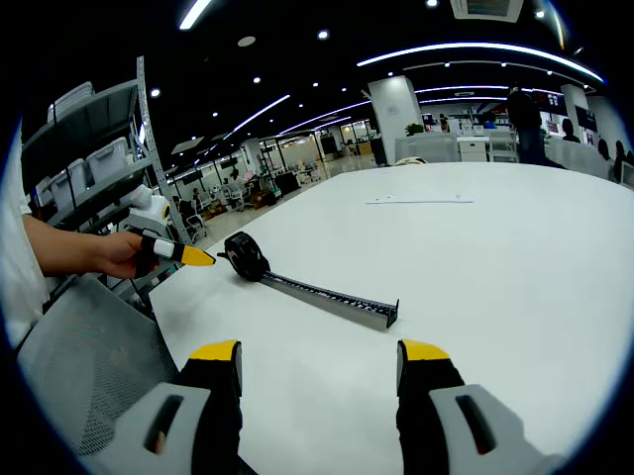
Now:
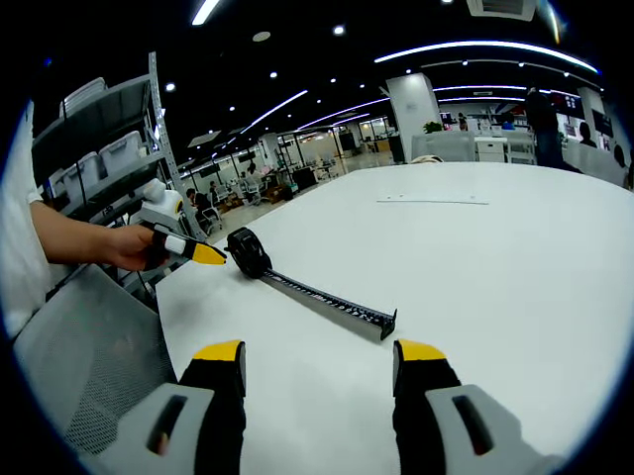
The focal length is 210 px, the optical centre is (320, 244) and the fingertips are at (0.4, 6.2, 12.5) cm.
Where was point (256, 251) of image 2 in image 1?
[254, 255]
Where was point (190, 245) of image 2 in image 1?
[179, 248]
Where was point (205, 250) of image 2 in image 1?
[194, 253]
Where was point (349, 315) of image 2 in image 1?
[353, 308]
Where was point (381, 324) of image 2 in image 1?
[386, 313]
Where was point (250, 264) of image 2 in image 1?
[248, 268]
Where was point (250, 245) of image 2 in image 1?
[249, 249]
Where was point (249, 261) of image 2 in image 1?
[247, 265]
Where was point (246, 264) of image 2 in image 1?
[244, 268]
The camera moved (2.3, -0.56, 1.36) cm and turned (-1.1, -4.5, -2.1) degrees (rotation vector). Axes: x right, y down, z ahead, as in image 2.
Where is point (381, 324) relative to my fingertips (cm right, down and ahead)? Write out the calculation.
Match in image 1: (386, 313)
Lens distortion: small
Corrected for the turn = (386, 313) rotated by (1.1, 4.5, 2.1) degrees = (402, 313)
Disparity in x = 402 − 381 = 21 px
Pixels from centre = 402 − 320 = 82 px
Depth = (focal length × move right − pixels from centre × move ahead) / disparity = (210 × 2.3 − 82 × 1.36) / 21 = (483 − 111.52) / 21 = 371.48 / 21 = 17.7 cm
Right of the camera ≈ 5.6 cm
Down from the camera ≈ 7.4 cm
From the fingertips = (right, down, depth) − fingertips = (5.6, 7.4, 17.7) − (0.4, 6.2, 12.5) = (5.2, 1.2, 5.2) cm
If I closed now, would that point be between the fingertips? no
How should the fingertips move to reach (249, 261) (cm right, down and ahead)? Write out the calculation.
Match in image 1: (247, 265)
Lens distortion: small
Corrected for the turn = (247, 265) rotated by (1.1, 4.5, 2.1) degrees = (265, 258)
Disparity in x = 265 − 249 = 16 px
Pixels from centre = 265 − 320 = -55 px
Depth = (focal length × move right − pixels from centre × move ahead) / disparity = (210 × 2.3 − (-55) × 1.36) / 16 = (483 − (-74.8)) / 16 = 557.8 / 16 = 34.9 cm
Right of the camera ≈ -12.4 cm
Down from the camera ≈ 3.1 cm
From the fingertips = (right, down, depth) − fingertips = (-12.4, 3.1, 34.9) − (0.4, 6.2, 12.5) = (-12.8, -3.1, 22.4) cm
If I closed now, would that point be between the fingertips? no
